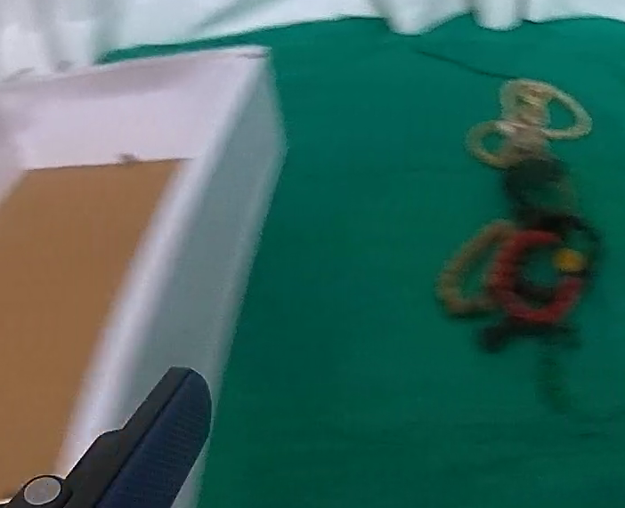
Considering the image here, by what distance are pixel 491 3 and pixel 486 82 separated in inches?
6.14

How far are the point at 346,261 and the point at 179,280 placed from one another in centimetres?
14.8

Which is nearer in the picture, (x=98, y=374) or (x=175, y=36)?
(x=98, y=374)

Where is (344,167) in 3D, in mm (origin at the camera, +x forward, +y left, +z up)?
(483, -28, 76)

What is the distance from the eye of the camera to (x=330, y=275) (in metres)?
0.402

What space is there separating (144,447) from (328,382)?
261 millimetres

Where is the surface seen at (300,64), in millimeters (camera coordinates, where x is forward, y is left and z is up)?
(626, 20, 223)

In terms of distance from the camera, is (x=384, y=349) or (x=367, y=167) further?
(x=367, y=167)

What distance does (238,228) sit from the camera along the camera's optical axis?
15.80 inches

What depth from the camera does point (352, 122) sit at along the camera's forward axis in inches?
20.90

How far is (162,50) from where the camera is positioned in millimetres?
711

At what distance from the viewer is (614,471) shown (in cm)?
26.4

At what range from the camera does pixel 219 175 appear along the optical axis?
362mm

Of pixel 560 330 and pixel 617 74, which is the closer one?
pixel 560 330

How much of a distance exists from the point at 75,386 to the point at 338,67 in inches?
17.51

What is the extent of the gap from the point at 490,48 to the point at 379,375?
0.452m

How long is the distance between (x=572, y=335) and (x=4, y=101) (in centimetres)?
57.1

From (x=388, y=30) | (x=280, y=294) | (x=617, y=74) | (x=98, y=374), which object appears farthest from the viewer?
(x=388, y=30)

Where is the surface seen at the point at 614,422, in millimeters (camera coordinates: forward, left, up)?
(286, -178, -107)

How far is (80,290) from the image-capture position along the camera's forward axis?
42.3 centimetres

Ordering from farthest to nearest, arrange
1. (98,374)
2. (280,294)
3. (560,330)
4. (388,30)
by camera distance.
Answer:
(388,30)
(280,294)
(560,330)
(98,374)

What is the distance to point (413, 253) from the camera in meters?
0.405

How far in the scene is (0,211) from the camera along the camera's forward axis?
0.515m
